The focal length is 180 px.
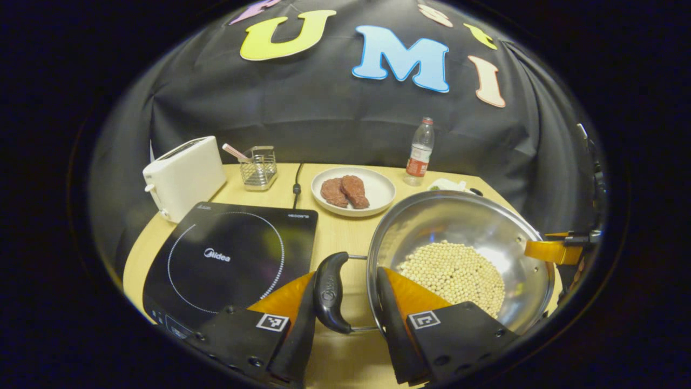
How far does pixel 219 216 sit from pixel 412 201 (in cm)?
32.5

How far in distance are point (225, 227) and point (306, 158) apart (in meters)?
0.424

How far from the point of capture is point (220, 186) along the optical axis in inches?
16.48

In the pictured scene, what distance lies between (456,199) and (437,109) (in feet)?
1.591

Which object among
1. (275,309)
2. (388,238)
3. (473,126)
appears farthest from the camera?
(473,126)

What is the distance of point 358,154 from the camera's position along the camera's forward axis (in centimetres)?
59.8

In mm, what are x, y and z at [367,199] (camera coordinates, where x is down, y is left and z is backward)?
(3, -57, -428)

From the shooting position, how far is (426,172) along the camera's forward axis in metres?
0.599

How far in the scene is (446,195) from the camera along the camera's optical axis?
0.224 meters

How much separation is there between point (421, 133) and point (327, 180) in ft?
1.025

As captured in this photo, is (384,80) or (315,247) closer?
(315,247)

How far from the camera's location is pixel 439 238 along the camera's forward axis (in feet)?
0.763

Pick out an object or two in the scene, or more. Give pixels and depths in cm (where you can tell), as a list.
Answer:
- cooktop (232, 259): 18.8 cm
- desk (334, 232): 33.0 cm
- wire rack (258, 167)
- toaster (184, 175)
- pot (459, 254): 21.2 cm

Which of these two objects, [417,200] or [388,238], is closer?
[388,238]

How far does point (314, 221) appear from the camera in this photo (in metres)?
0.281

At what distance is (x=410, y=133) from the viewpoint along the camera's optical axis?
548 millimetres

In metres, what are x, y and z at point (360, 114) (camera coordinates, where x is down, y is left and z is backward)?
(-0.318, -0.052, -0.514)

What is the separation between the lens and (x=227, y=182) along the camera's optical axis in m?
0.462
